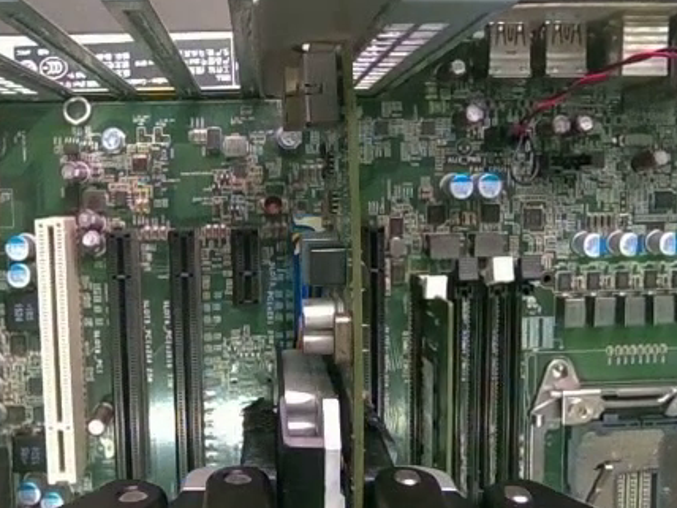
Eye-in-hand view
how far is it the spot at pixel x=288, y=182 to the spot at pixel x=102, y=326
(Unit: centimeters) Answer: Around 7.9 cm, point to point.
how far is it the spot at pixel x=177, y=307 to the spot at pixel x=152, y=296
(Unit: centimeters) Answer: Around 0.9 cm, point to point.
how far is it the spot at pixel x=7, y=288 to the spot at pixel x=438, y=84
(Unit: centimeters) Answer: Around 16.0 cm, point to point.
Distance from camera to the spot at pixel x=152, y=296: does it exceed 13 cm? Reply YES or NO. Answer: YES
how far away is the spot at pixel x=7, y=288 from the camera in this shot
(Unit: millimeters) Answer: I'd say 199 mm.
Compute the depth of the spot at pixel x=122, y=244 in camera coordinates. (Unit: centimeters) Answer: Looks like 19.6 cm.
